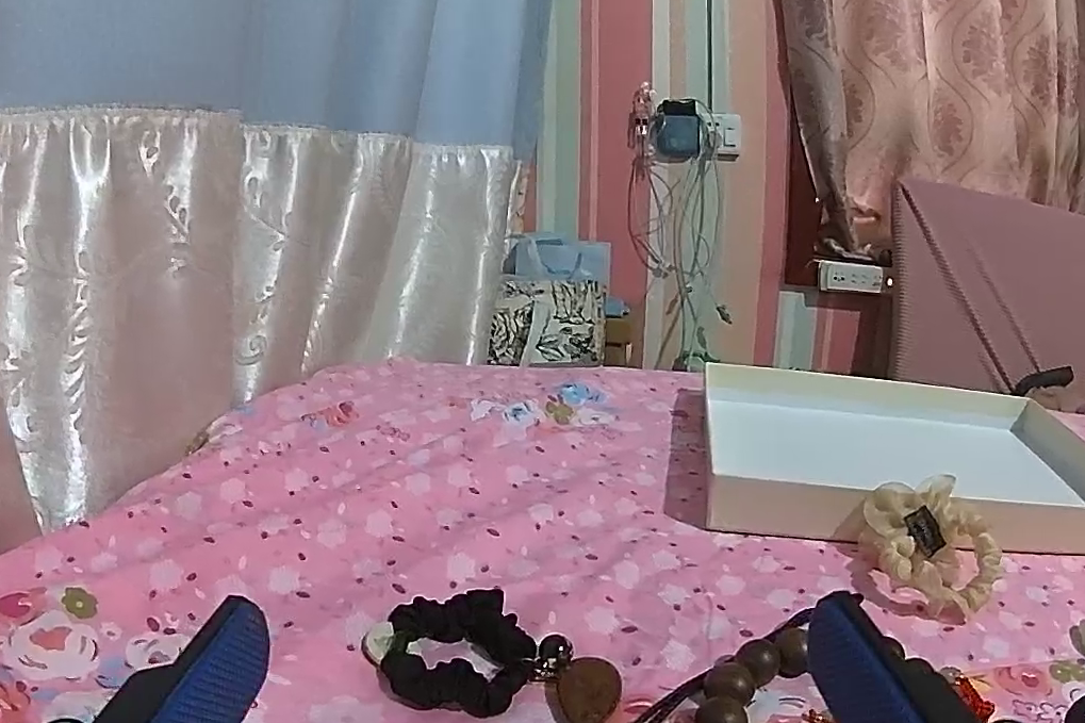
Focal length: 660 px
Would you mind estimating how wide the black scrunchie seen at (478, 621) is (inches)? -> around 2.4 in
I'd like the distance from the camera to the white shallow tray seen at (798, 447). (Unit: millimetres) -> around 453 mm
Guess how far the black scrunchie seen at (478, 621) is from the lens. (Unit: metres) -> around 0.258 m
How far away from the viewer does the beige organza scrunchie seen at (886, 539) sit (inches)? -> around 11.9 in
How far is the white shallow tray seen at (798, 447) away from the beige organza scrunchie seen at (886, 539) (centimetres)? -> around 15.7 cm
